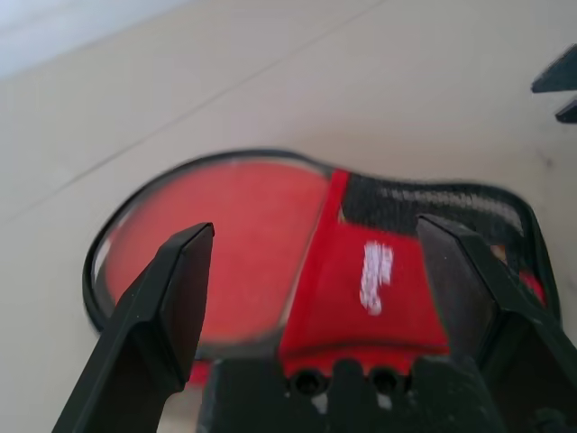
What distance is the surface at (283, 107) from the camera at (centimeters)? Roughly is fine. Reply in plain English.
Around 39cm.
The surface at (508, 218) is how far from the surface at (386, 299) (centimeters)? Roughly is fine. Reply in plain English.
Best guess: 9cm.
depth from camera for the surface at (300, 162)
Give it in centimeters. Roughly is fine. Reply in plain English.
It's about 29cm away.
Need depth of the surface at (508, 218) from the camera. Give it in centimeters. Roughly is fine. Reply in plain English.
Depth: 21cm.
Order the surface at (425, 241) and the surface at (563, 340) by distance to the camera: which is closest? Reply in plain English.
I'd say the surface at (563, 340).
